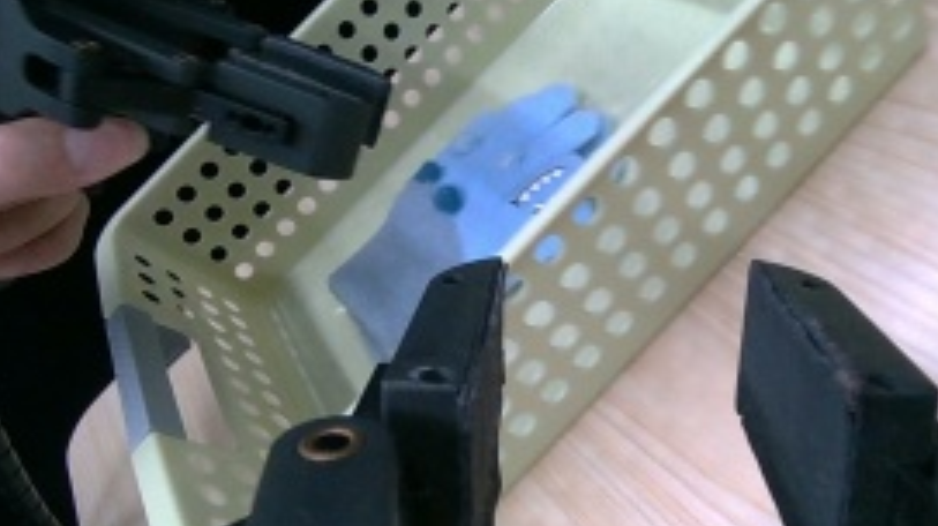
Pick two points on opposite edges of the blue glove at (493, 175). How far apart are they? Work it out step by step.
Actual size: about 13.4 cm
Edge pixels: (355, 314), (577, 91)
Apparent size = sqrt((577 - 355)^2 + (314 - 91)^2) = 315 px
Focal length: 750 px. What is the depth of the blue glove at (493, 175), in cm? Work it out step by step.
Depth = focal length * actual size / apparent size = 750 * 13.4 / 315 = 31.9 cm
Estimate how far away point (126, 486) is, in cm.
37.3
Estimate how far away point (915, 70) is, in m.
0.26
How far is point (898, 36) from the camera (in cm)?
24.8
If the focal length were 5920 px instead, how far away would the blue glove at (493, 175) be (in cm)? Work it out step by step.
Depth = focal length * actual size / apparent size = 5920 * 13.4 / 315 = 251.8 cm
